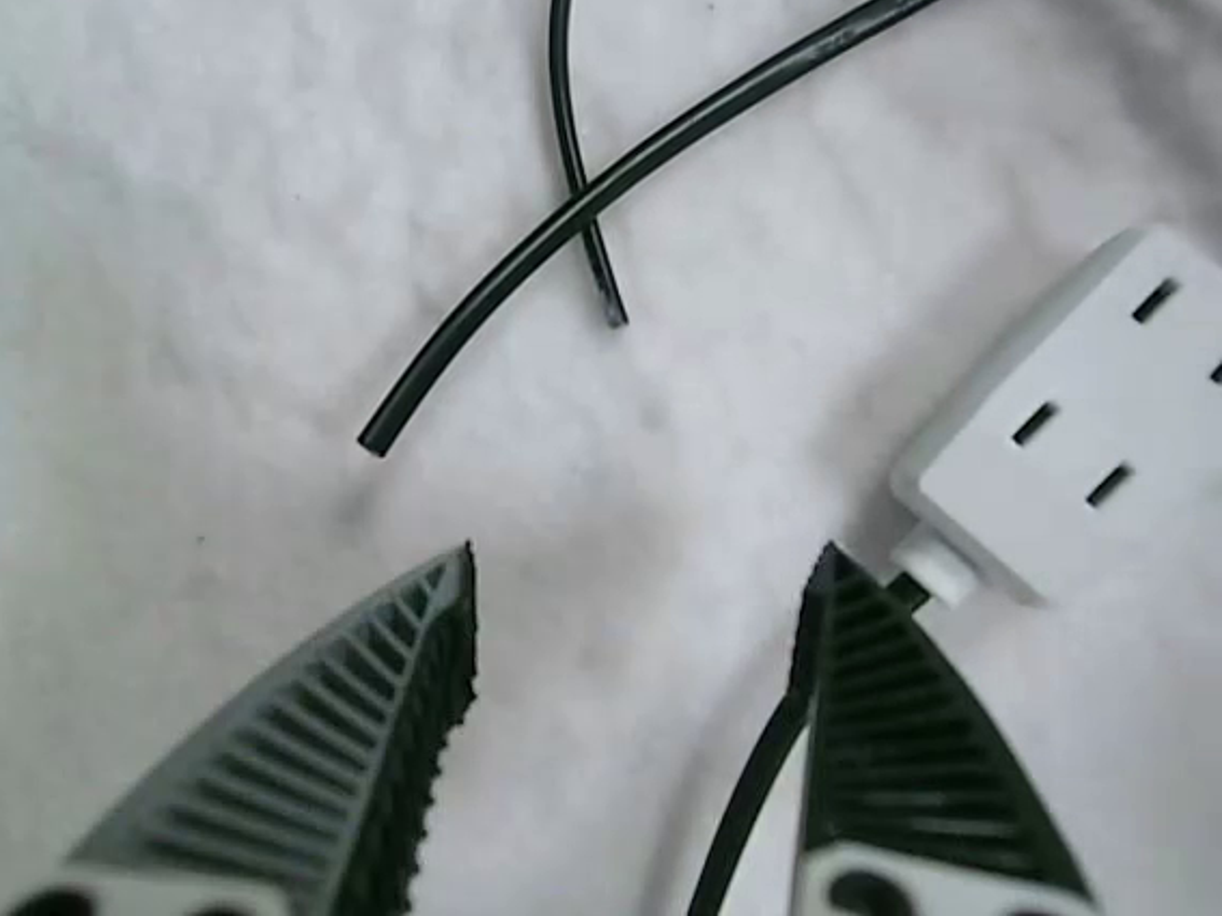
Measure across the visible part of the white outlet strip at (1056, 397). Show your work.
True size ≈ 4.5 cm
Edge pixels: (1056, 289), (1056, 598)
Size in pixels = 598 − 289 = 309 px
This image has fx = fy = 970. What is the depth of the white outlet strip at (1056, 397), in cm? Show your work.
Distance from the camera = focal length × true size ÷ size in pixels = 970 × 4.5 ÷ 309 = 14.1 cm
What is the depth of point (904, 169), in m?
0.153
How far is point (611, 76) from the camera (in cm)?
16.4
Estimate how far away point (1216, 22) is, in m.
0.145
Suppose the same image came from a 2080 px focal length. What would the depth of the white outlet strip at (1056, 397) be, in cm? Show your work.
Distance from the camera = focal length × true size ÷ size in pixels = 2080 × 4.5 ÷ 309 = 30.3 cm
